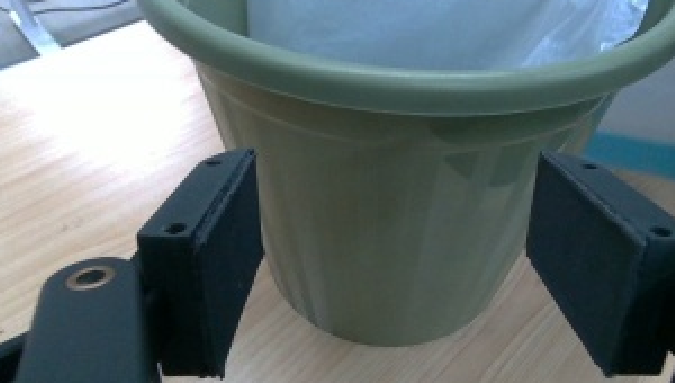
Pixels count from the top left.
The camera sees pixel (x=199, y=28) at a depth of 148 millimeters.
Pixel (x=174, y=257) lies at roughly 76 millimeters from the camera.
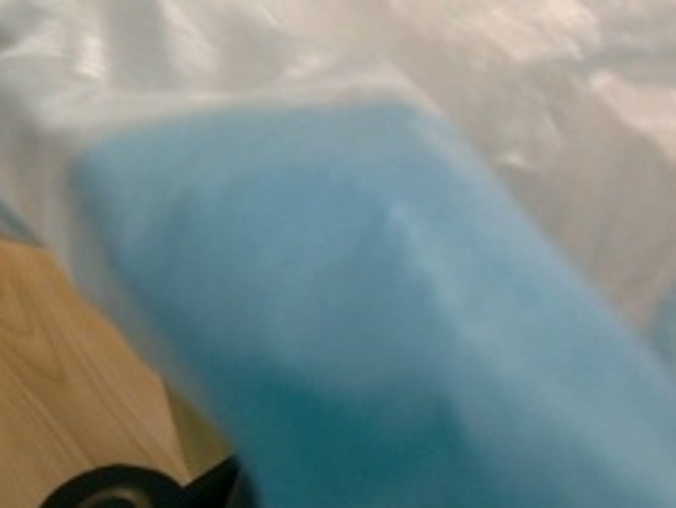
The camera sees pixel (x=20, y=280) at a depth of 381 millimeters.
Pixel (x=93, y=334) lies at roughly 346 millimeters from the camera.
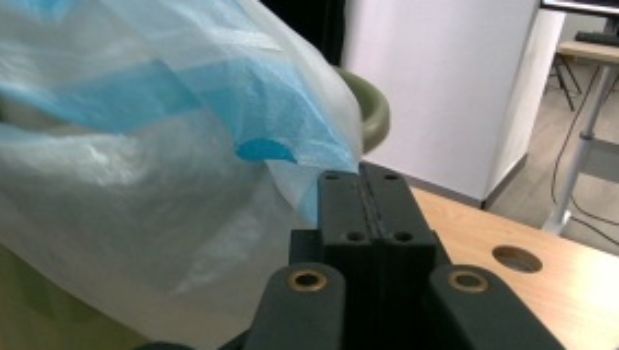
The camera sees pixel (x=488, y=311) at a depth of 63 millimeters.
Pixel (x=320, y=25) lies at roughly 1561 millimeters from the camera.
